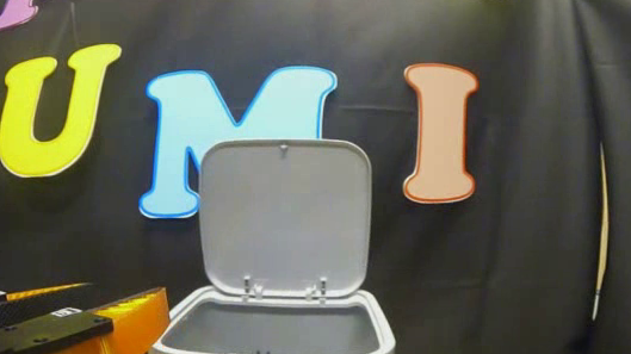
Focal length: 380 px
**To pick up the lid, how wide is it across?**
approx. 18.7 centimeters

